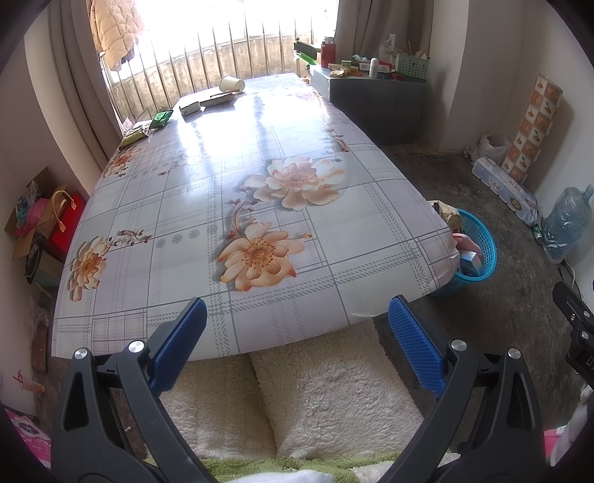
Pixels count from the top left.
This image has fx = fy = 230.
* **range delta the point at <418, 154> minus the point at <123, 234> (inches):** 34
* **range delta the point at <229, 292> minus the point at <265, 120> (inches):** -8
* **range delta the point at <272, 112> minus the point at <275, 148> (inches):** 4
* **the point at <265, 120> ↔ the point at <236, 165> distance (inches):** 6
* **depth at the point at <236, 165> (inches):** 13
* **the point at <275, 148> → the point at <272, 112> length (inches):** 6
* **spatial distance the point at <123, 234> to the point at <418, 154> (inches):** 54
